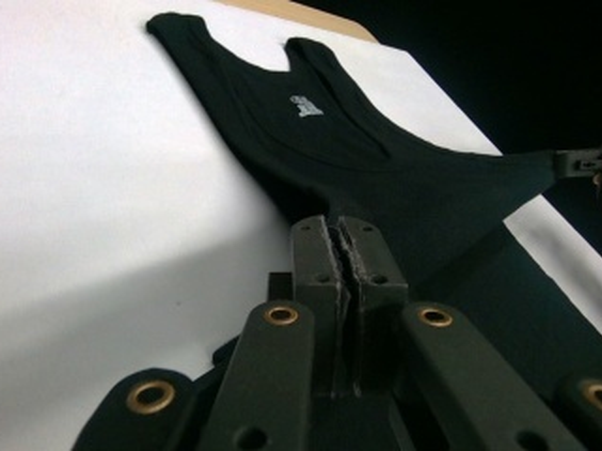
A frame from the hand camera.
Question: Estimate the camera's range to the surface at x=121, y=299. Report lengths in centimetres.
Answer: About 15.4 cm.

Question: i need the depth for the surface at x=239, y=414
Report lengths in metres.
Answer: About 0.051 m.

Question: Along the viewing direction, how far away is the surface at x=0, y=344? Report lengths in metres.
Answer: About 0.124 m.

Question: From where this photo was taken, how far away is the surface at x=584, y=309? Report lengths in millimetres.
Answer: About 429 mm.

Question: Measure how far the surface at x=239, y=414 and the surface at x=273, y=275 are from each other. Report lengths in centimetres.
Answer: About 4.7 cm.

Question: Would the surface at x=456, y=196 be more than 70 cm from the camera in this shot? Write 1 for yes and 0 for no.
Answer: 0

